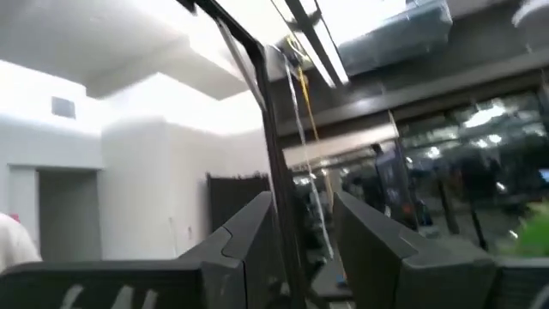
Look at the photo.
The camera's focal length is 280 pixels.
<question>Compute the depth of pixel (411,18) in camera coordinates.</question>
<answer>275.4cm</answer>
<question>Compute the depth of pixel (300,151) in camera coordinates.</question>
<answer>407.2cm</answer>
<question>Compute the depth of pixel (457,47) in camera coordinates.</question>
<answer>326.8cm</answer>
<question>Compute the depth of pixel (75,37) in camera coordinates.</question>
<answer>291.1cm</answer>
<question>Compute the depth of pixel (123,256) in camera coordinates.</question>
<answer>331.4cm</answer>
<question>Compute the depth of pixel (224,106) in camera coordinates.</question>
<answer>401.3cm</answer>
